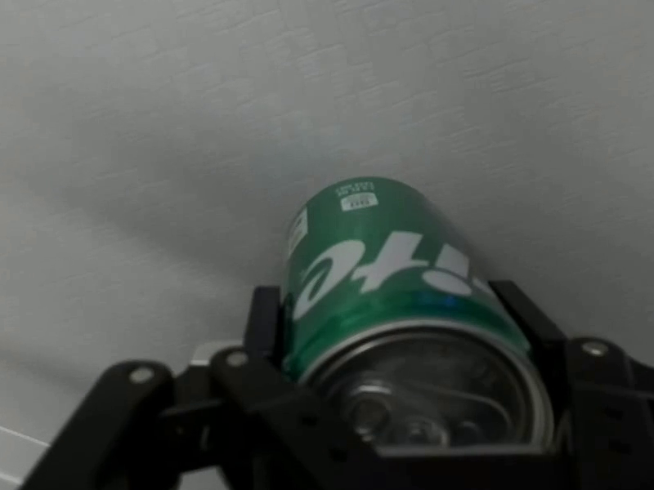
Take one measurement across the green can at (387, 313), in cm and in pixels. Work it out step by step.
Actual size ~ 5.1 cm
Edge pixels: (287, 316), (505, 311)
Size in pixels = sqrt((505 - 287)**2 + (316 - 311)**2) = 218 px
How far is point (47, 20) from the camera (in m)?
0.194
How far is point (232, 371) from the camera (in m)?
0.118
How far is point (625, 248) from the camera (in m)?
0.223
